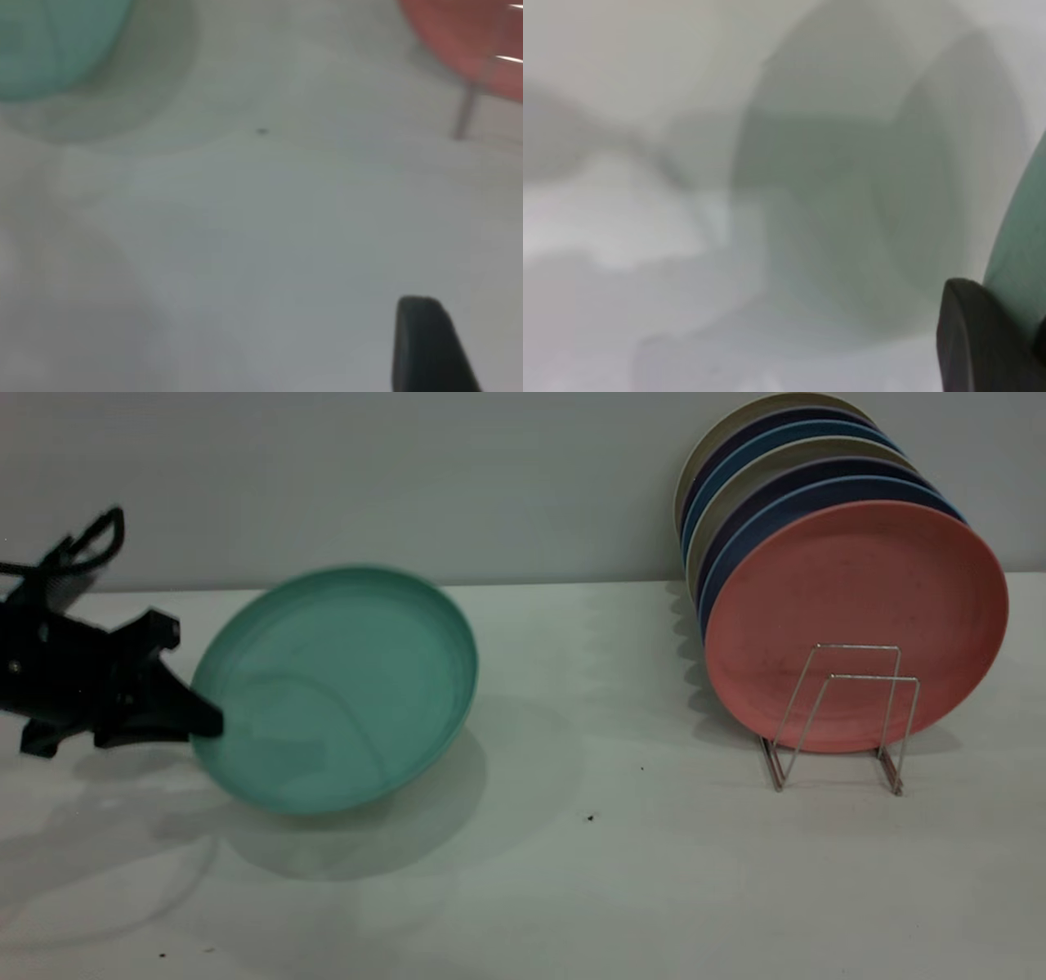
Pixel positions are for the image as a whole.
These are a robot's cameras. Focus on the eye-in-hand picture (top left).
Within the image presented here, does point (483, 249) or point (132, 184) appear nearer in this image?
point (483, 249)

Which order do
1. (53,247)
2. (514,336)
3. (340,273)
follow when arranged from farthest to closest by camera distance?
(53,247)
(340,273)
(514,336)

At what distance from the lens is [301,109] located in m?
0.486

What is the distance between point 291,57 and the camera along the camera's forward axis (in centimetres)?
50.6

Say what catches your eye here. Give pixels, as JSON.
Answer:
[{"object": "green plate", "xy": [34, 12]}]

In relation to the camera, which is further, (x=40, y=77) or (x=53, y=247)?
(x=53, y=247)

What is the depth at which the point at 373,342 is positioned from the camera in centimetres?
40.8

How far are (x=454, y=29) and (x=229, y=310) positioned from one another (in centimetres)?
24.6

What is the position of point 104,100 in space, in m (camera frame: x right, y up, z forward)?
(-0.131, 0.080, 0.534)

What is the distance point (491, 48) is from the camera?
0.435 metres

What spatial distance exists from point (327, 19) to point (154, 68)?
149 mm

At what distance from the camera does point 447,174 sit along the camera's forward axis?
0.439m

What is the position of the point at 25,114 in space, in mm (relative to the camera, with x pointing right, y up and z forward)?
(-201, 69, 547)

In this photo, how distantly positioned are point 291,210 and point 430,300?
113mm

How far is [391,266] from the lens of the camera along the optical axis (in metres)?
0.423

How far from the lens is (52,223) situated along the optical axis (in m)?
0.500

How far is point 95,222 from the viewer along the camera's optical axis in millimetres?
491

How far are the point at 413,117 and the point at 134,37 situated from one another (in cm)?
25.1
